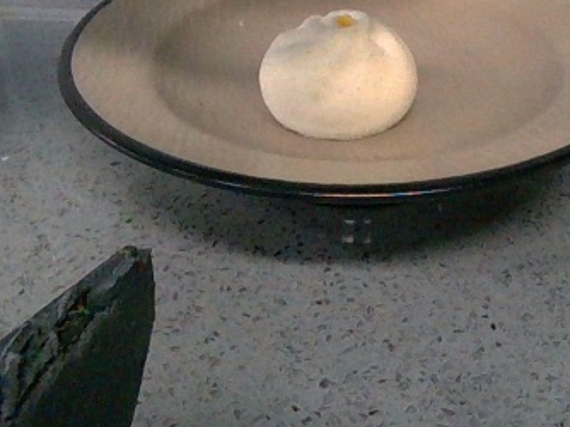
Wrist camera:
Prompt: Report the depth value at the cream-white bun. (Unit: cm) Leave out the unit.
Response: 23.1

Prompt: How wide is the cream-white bun, so I know how far to open the claw, in cm? Leave out the unit.
Response: 5.7

Prompt: Not the pixel distance, the real one: how far is the cream-white bun seen at x=337, y=74 from the round plate seen at x=535, y=69, in cm? Leave out the unit.
Response: 9.3

